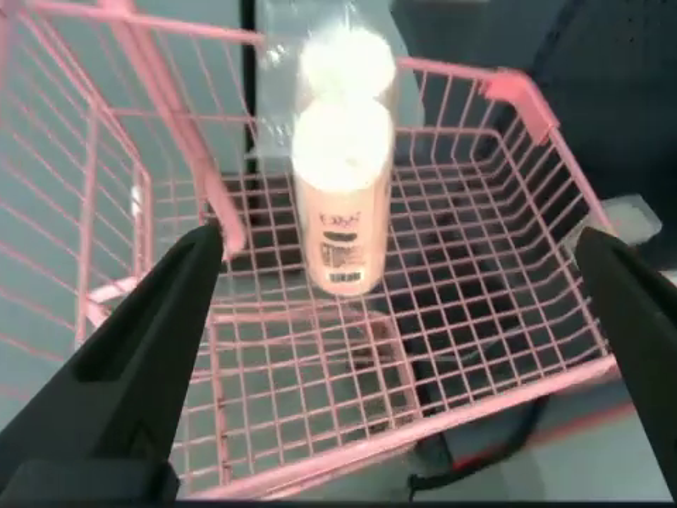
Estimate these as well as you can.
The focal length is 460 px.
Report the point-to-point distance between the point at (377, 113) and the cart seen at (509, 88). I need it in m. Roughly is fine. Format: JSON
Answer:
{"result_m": 0.22}
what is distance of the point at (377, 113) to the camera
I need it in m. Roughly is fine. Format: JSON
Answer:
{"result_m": 0.32}
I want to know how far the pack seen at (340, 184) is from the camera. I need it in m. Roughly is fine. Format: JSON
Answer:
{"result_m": 0.30}
